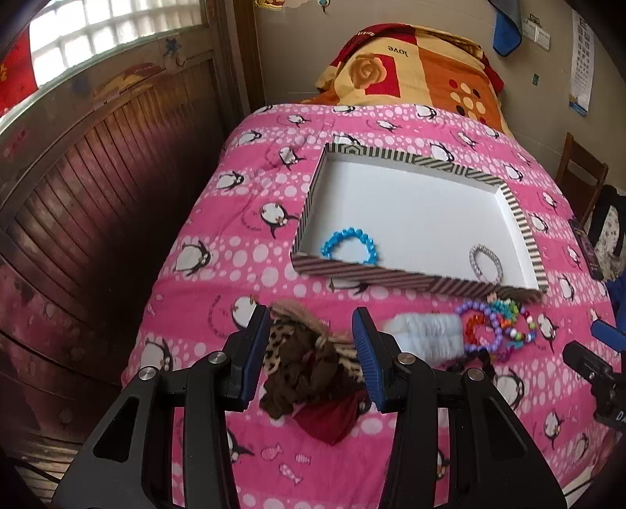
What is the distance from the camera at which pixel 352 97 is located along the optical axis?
509 mm

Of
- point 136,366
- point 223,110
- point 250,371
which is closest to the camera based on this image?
point 250,371

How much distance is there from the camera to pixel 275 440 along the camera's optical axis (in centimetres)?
16.2

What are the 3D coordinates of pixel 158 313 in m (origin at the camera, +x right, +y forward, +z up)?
(-0.174, 0.233, -0.065)

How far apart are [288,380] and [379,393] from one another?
0.122 m

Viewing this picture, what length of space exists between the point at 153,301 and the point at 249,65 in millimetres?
727

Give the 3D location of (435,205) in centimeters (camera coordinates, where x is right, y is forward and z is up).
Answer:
(18.3, 31.3, 7.4)

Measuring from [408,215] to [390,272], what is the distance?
122 millimetres

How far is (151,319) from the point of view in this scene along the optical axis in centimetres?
23.0

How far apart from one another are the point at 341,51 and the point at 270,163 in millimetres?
506

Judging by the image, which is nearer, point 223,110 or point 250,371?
point 250,371

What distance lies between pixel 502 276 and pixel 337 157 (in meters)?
0.309

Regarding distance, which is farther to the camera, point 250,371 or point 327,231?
point 327,231

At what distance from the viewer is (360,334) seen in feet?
0.331

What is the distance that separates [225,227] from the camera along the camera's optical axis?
295 mm

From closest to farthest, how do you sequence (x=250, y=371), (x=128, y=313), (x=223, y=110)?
(x=250, y=371) → (x=128, y=313) → (x=223, y=110)

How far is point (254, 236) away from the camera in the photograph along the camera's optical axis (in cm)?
28.7

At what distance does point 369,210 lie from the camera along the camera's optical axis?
307 millimetres

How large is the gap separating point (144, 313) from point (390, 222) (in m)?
0.329

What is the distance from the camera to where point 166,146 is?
0.384m

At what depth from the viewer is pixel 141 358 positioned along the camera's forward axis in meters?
0.199

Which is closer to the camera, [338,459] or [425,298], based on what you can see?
[338,459]

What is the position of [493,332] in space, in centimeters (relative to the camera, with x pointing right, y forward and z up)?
(20.7, 20.4, -8.5)
